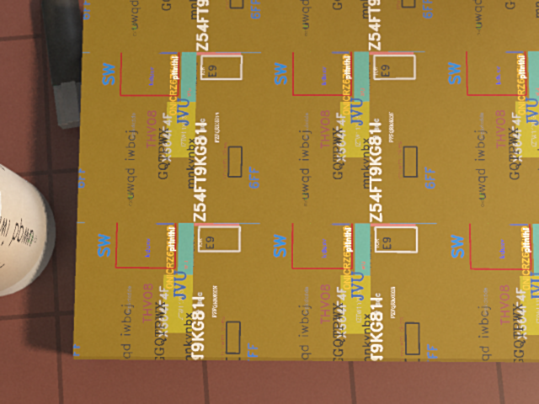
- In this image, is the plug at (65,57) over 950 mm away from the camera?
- Nope.
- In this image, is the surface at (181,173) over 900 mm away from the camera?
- Nope.
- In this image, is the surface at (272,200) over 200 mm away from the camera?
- Yep.
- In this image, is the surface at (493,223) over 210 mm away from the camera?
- Yep.
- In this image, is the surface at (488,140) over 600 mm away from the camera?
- Nope.
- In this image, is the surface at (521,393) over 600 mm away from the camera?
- Nope.
